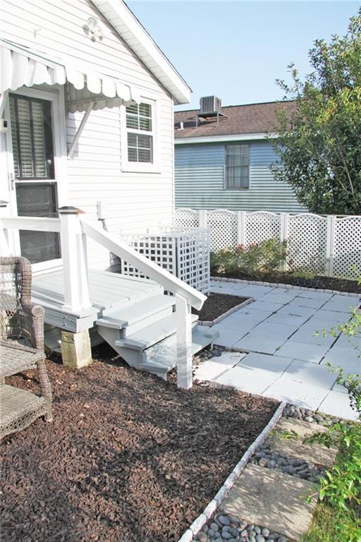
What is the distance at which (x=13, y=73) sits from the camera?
3623 millimetres

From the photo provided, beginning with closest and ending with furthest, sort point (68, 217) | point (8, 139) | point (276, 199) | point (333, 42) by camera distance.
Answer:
point (68, 217)
point (8, 139)
point (333, 42)
point (276, 199)

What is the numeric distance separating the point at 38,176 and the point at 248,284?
436 cm

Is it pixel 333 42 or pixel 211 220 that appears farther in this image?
pixel 211 220

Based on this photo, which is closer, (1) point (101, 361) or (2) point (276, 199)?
(1) point (101, 361)

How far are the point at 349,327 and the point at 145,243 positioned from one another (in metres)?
4.33

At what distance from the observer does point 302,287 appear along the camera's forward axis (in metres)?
7.68

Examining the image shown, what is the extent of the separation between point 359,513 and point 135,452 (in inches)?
52.5

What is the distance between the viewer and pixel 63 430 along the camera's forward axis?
9.75 ft

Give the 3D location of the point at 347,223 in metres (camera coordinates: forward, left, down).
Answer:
(7.95, -3.07, -0.87)

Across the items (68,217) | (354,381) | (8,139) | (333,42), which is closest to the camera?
(354,381)

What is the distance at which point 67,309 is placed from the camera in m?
4.05

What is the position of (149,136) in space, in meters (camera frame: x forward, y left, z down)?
(7.21, 0.51, -2.23)

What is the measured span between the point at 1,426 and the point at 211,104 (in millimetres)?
14709

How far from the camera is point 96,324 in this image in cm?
413

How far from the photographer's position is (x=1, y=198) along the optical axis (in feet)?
15.0

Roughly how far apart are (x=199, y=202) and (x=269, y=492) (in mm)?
13598

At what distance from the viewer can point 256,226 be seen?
8.96 meters

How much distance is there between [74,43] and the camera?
543cm

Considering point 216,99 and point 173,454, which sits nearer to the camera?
point 173,454

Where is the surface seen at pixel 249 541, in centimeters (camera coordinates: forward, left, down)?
(211, -34, 132)

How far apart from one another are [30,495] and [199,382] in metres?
1.91

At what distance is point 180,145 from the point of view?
15.3 m
